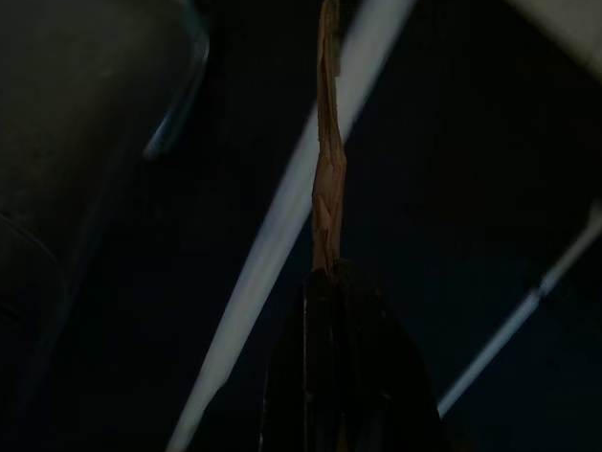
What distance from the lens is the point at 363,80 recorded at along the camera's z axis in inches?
26.27

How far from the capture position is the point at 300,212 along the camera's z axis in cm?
75.1

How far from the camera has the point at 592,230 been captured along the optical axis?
828mm

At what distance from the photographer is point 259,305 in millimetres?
817

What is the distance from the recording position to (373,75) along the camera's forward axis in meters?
0.665

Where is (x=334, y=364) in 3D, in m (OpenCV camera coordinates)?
(0.006, 0.025, 0.071)

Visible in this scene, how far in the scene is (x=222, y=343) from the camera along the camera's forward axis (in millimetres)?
842

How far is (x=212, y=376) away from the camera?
0.873 m

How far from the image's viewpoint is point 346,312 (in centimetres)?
7.9

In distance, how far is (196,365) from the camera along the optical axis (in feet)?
2.805

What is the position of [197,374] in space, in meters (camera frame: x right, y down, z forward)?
(-0.230, 0.332, 0.867)
